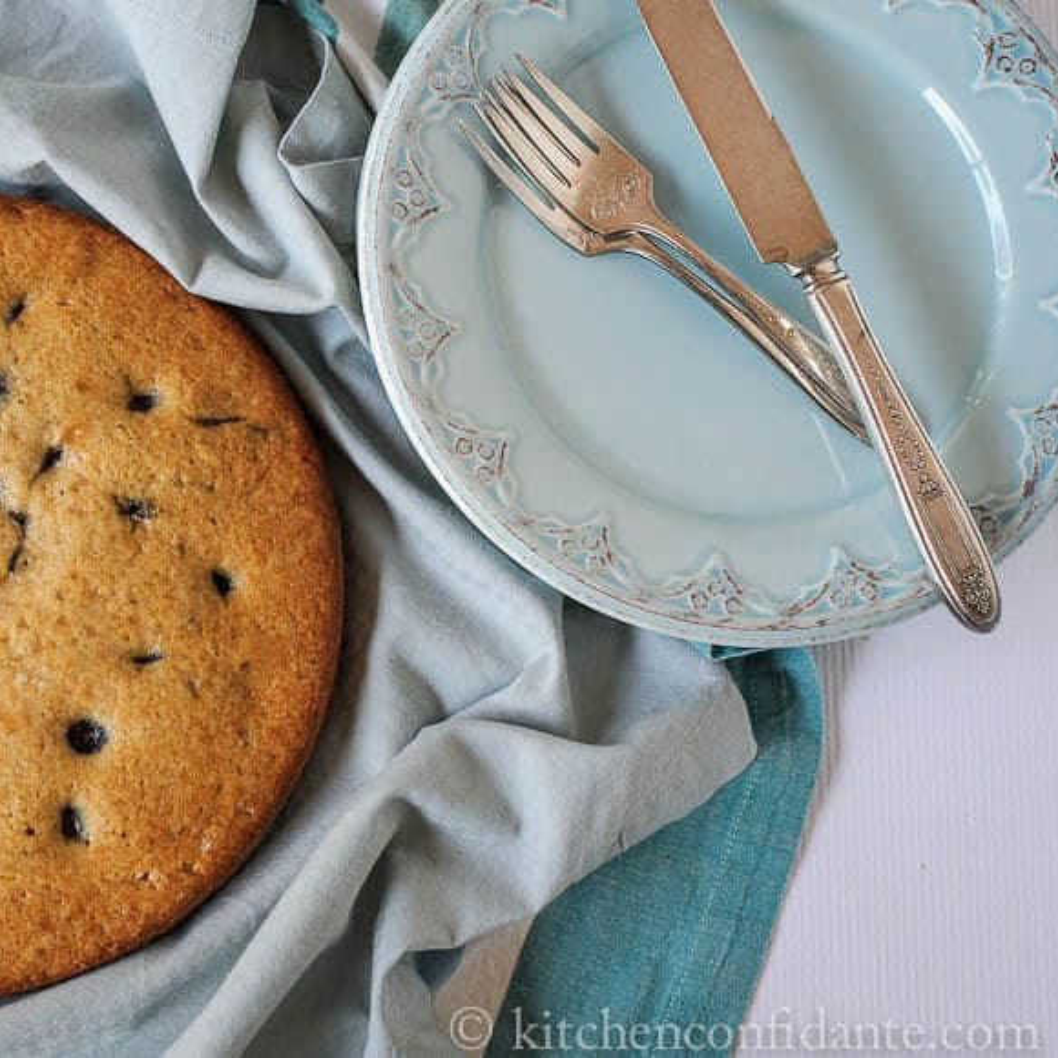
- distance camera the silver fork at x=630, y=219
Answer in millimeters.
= 601
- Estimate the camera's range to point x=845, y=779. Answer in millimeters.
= 671
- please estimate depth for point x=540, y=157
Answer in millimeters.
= 602
